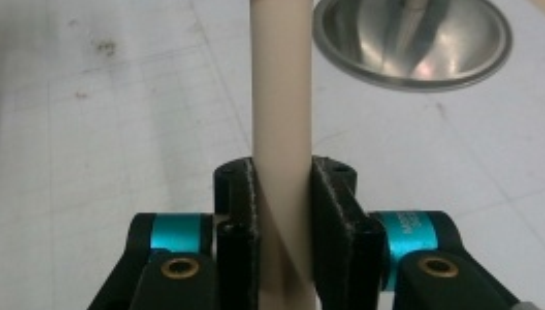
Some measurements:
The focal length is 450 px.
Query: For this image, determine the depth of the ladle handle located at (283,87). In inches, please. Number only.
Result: 3.6
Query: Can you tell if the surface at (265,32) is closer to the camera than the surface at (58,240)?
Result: Yes
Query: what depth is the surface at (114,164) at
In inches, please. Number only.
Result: 10.9
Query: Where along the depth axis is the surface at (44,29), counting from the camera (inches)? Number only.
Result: 14.7
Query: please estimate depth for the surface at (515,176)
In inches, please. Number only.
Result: 10.6
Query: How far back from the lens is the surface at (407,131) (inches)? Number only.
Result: 11.5
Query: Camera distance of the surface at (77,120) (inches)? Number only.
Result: 11.9
